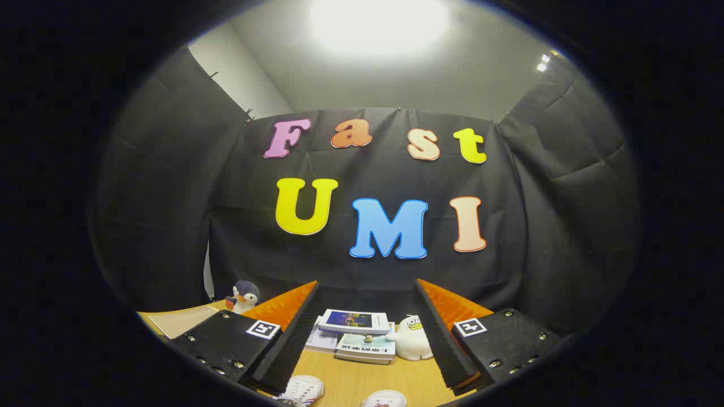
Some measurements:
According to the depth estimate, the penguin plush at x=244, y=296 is 0.473 m from the camera.
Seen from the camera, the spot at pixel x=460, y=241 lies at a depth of 0.830 m.
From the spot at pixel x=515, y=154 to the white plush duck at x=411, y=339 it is 1.318 m.
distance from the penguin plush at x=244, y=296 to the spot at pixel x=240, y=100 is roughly 1.975 m
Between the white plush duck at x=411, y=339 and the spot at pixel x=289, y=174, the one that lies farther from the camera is the spot at pixel x=289, y=174.
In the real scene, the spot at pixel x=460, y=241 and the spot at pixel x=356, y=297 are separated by 0.600 m, point to point.
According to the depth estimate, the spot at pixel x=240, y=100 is 1.203 m from the camera.
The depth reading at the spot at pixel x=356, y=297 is 0.826 m.
